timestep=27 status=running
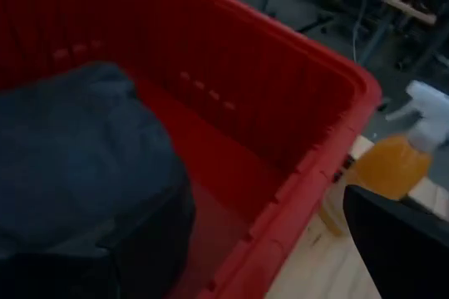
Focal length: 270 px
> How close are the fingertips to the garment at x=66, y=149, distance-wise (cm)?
25.3
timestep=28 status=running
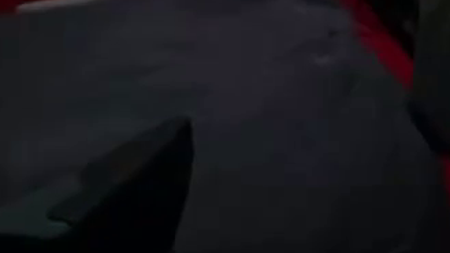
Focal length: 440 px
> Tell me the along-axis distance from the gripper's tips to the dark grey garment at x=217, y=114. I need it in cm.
11.3
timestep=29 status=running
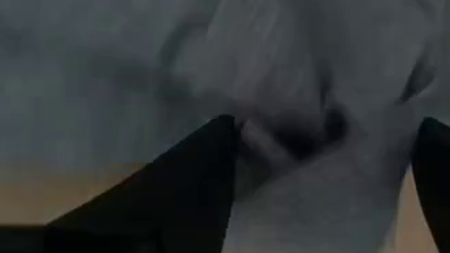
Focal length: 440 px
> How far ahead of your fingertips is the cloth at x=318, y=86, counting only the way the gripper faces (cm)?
1.3
